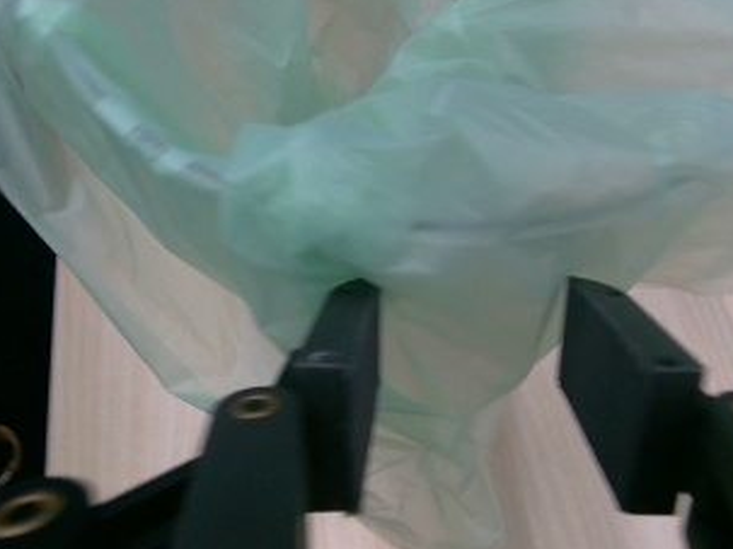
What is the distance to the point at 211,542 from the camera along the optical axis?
49 mm

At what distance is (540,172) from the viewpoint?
9.2cm

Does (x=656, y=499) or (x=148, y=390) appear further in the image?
(x=148, y=390)

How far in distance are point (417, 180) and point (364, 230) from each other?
0.013 m

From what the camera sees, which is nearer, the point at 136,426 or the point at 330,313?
the point at 330,313

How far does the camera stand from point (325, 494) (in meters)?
0.074

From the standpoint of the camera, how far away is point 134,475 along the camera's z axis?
0.721 ft

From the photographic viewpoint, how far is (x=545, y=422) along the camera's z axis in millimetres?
221

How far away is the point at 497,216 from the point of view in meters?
0.093

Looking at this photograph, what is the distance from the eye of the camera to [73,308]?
0.249 meters

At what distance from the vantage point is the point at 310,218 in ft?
0.311

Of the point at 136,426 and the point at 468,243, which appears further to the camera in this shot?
the point at 136,426

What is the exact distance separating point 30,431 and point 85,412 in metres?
0.153

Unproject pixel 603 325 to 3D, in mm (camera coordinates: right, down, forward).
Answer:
(38, 8, 81)

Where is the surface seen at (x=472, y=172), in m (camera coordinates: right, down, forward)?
(0.019, -0.018, 0.093)

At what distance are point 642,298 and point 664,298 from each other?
1.1cm

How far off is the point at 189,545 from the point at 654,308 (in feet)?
0.798
